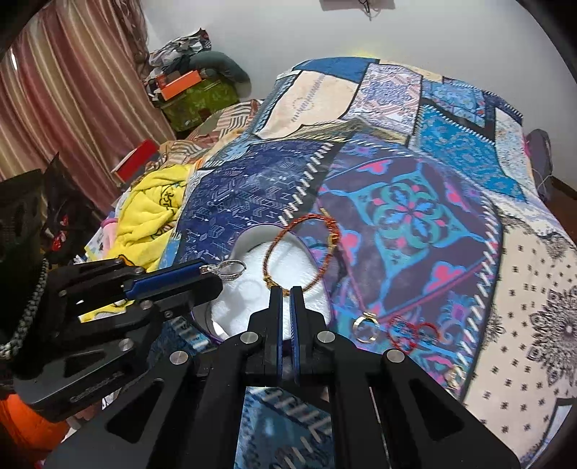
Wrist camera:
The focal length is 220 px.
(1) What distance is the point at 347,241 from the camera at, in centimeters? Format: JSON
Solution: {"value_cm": 19.0}
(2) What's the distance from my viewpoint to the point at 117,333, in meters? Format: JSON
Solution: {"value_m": 0.077}
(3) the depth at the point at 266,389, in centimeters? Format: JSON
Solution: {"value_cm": 13.3}
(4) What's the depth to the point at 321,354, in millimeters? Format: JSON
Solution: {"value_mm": 74}
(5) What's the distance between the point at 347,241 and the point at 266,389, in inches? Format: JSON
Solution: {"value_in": 5.5}
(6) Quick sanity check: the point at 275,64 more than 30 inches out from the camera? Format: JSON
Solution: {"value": true}
